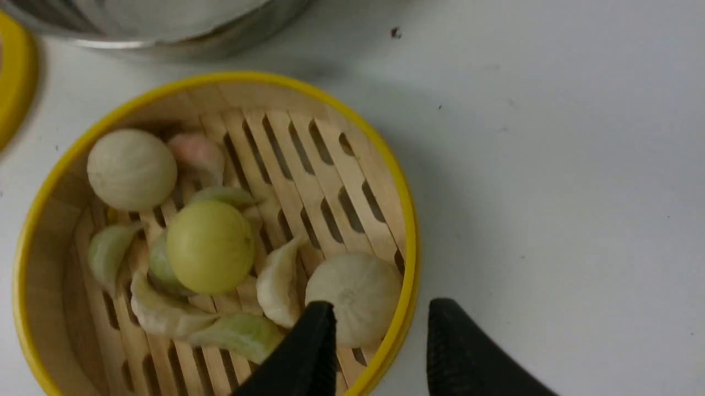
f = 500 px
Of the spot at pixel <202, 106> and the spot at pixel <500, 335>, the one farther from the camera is the spot at pixel <202, 106>.
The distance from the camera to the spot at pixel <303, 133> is 13.2 inches.
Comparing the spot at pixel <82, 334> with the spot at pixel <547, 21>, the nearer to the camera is the spot at pixel <82, 334>.
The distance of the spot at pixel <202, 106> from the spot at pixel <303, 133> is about 3.0 inches.
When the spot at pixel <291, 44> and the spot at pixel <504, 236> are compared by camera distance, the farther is the spot at pixel <291, 44>.
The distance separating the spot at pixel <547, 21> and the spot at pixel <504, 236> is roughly 7.1 inches.
